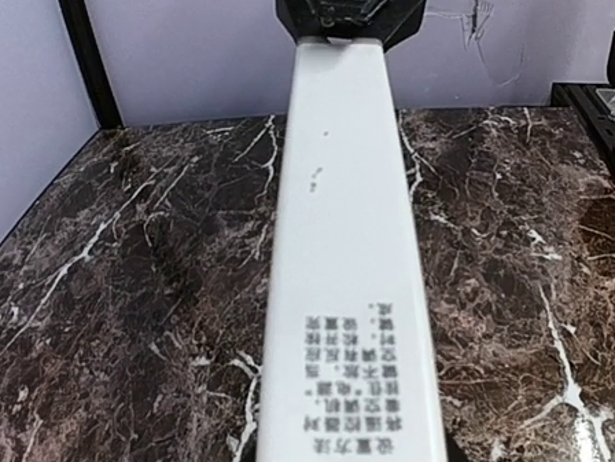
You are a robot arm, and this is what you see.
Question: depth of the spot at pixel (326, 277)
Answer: 9 cm.

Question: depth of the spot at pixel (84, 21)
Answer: 65 cm.

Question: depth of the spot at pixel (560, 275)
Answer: 35 cm.

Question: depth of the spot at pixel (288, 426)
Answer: 7 cm.

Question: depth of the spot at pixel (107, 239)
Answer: 48 cm.

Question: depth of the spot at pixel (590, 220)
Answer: 39 cm.

